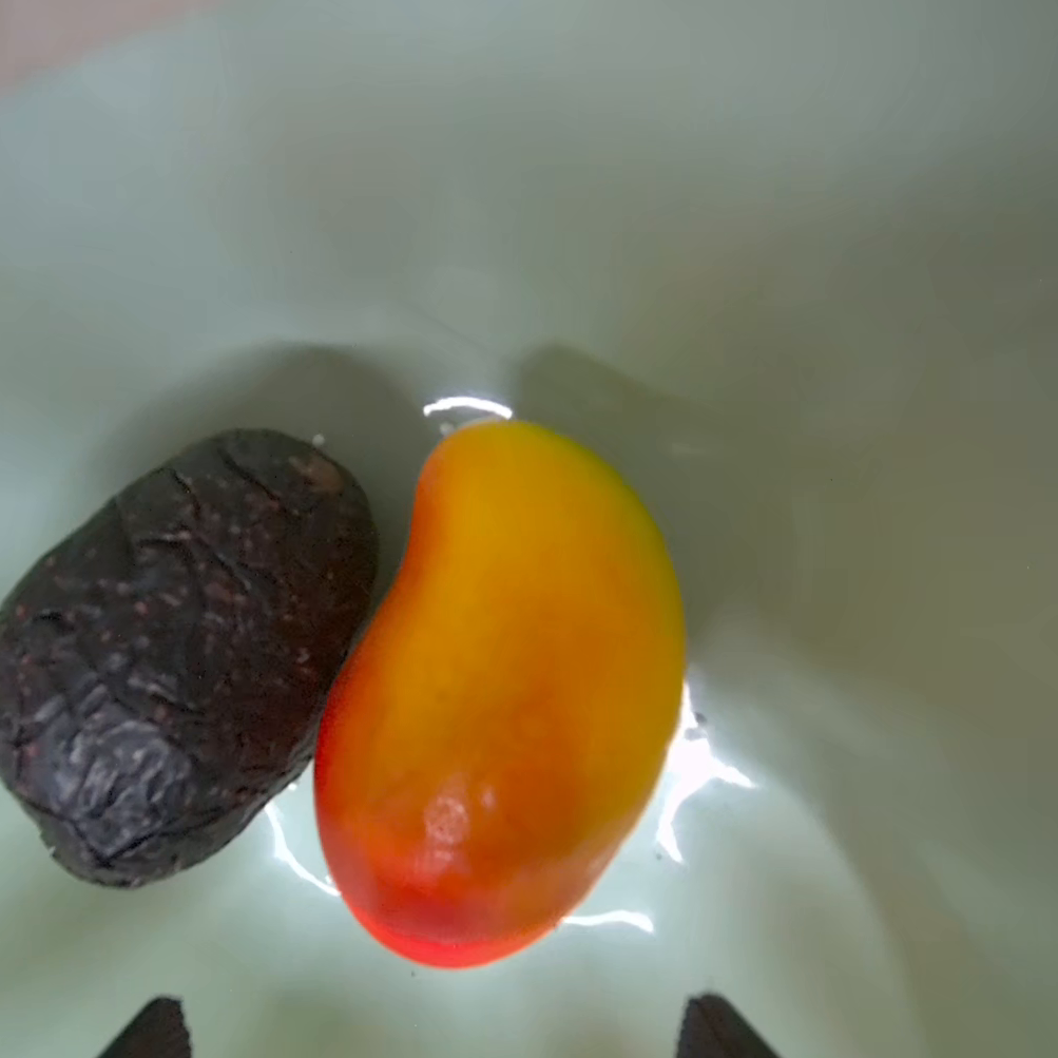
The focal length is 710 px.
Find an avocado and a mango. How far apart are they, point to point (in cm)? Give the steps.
Avocado: at (175, 657), depth: about 10.2 cm
Mango: at (498, 696), depth: about 9.2 cm
Difference in the image plane: about 4.6 cm
Depth difference = 10.2 - 9.2 = 1.0 cm
Total distance = sqrt(difference in the image plane^2 + depth difference^2) = sqrt(4.6^2 + 1.0^2) = 4.7 cm
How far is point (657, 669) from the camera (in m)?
0.10
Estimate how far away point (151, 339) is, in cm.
13.5
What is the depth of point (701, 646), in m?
0.13
